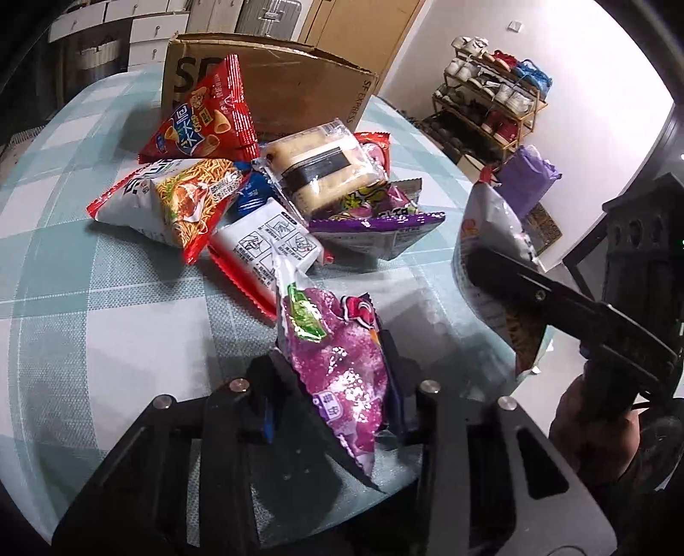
Question: is point (374, 400) closer than 6 centimetres to the camera
Answer: no

Question: Please verify whether the lens is less than 50 centimetres from point (543, 160).
Answer: no

Question: From the camera, how far is point (220, 135)? Round it. Reply in plain English.
Answer: The depth at point (220, 135) is 14 centimetres.

Question: Point (326, 386) — depth? Round it. Reply in plain English.
Answer: In camera coordinates, point (326, 386) has a depth of 8 centimetres.

Question: Compute the depth of point (320, 122) in camera coordinates. Round it. Reply in plain English.
Answer: The depth at point (320, 122) is 26 centimetres.

Question: distance between point (220, 135) and point (374, 400)? Round it. Reply in plain English.
Answer: The vector from point (220, 135) to point (374, 400) has a length of 17 centimetres.

Question: Check the photo: how much farther is point (271, 94) than point (307, 371)? Round it. Reply in plain English.
Answer: Point (271, 94) is farther from the camera than point (307, 371) by 12 centimetres.

